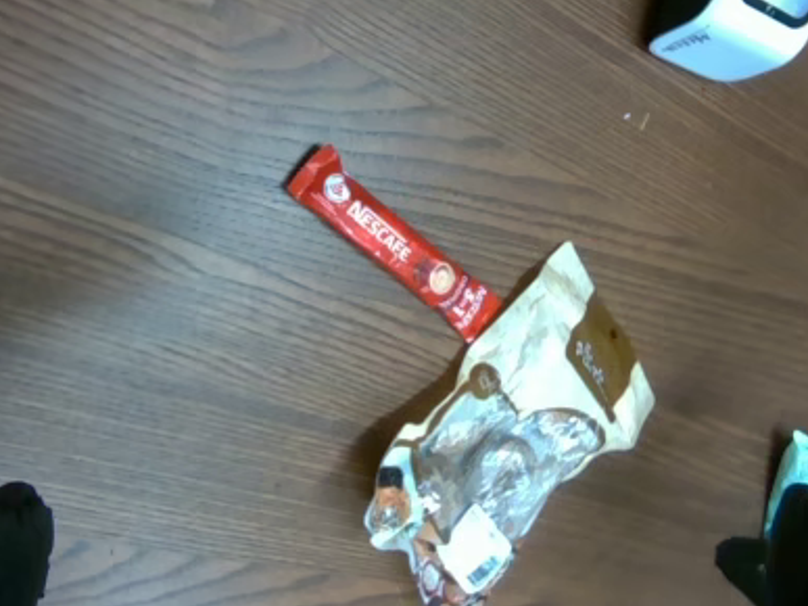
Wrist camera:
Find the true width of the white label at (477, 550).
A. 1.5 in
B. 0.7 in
A. 1.5 in
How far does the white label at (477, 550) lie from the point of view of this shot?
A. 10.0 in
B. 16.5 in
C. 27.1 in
B. 16.5 in
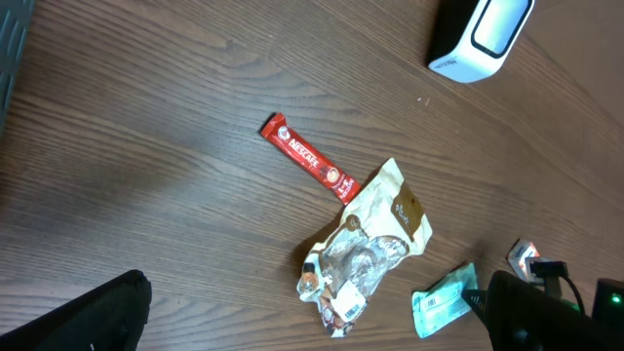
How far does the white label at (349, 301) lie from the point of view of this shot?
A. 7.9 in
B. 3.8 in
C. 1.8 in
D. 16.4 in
D. 16.4 in
